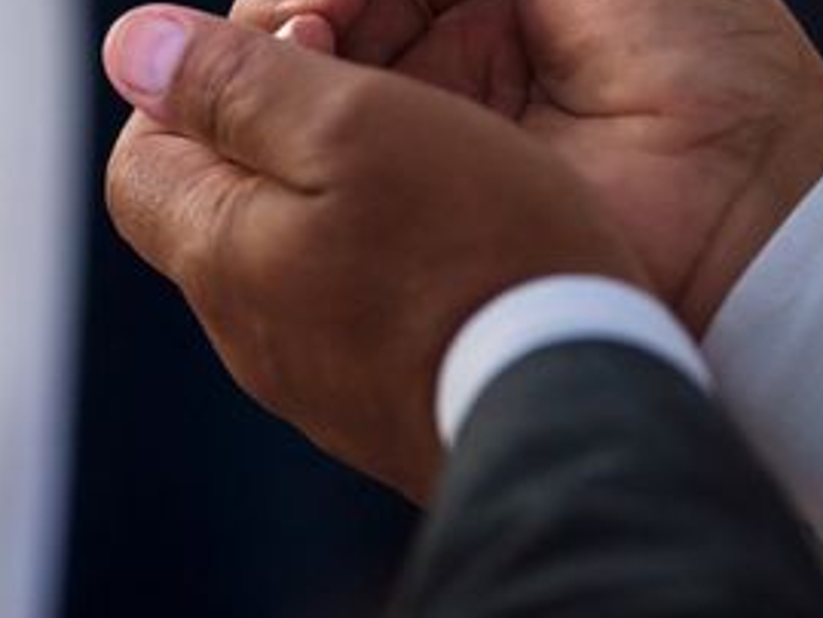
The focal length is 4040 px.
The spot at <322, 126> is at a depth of 93.4 centimeters.
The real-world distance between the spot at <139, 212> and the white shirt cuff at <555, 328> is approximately 16.1 centimeters.
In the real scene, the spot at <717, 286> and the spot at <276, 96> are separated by 14.5 centimeters, point to point.
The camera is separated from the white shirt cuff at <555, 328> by 87.5 centimeters.
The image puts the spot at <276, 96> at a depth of 95.6 centimeters.
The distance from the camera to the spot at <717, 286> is 103.4 centimeters.
